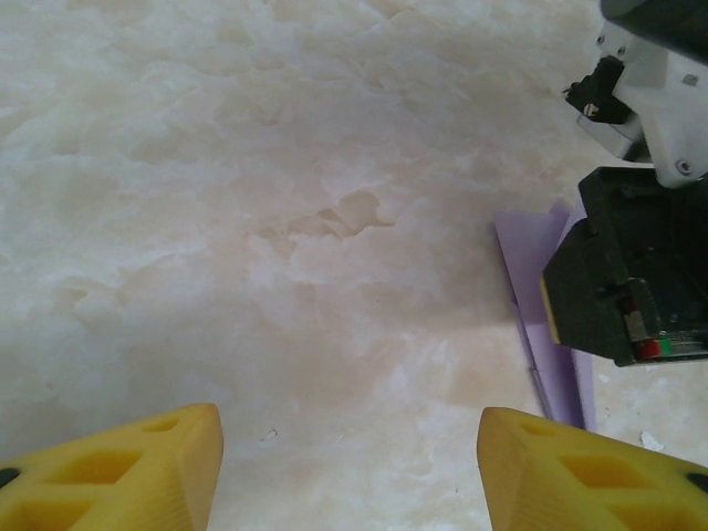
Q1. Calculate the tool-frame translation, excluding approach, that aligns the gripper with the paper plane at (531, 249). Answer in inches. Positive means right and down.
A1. (4.6, 1.6)

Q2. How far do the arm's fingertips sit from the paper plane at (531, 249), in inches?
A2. 9.0

